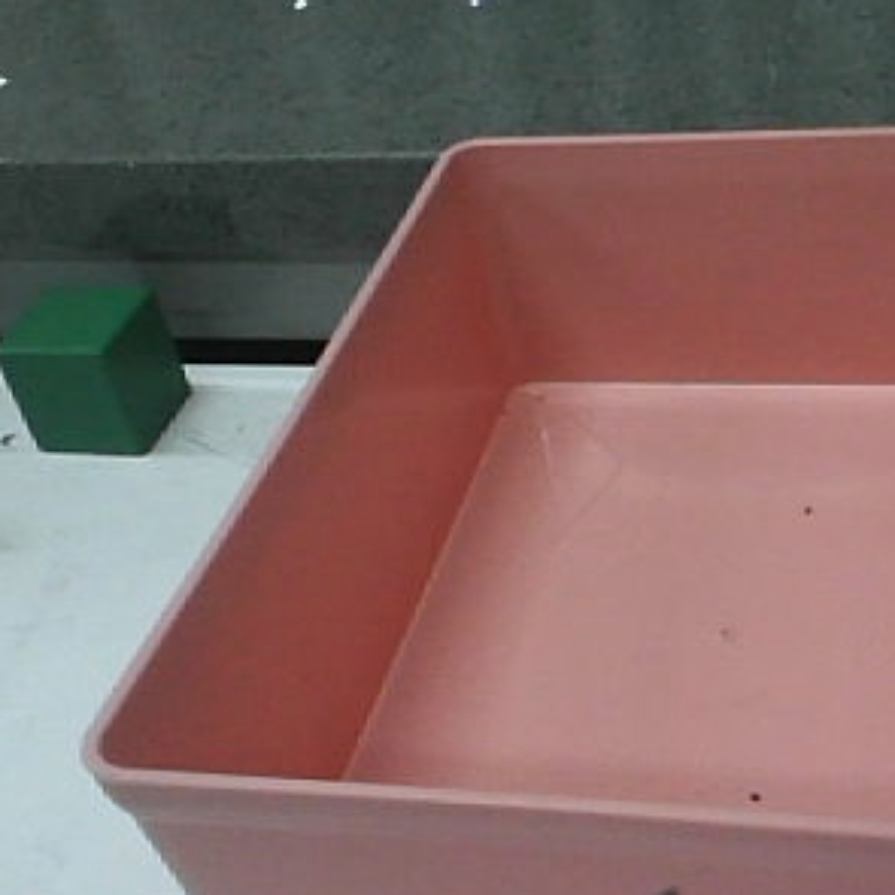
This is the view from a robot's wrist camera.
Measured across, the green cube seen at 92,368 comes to 6.6 centimetres.
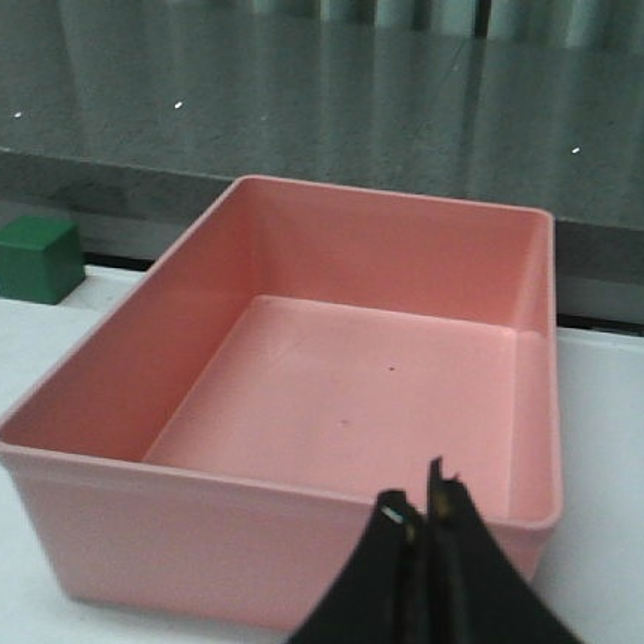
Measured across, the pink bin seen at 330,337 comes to 23.7 centimetres.
